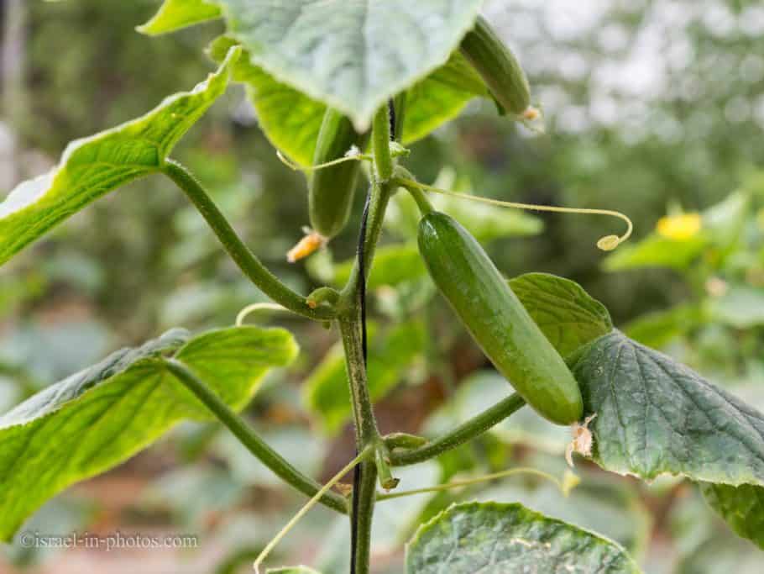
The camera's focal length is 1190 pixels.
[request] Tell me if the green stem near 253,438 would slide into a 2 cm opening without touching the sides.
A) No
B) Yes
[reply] B)
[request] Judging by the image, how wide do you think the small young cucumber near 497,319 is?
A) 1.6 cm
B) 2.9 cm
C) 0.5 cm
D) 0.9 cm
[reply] B)
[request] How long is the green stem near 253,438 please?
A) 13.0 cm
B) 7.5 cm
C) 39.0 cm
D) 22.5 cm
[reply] A)
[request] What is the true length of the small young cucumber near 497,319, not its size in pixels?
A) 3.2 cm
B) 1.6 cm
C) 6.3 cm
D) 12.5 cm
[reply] D)
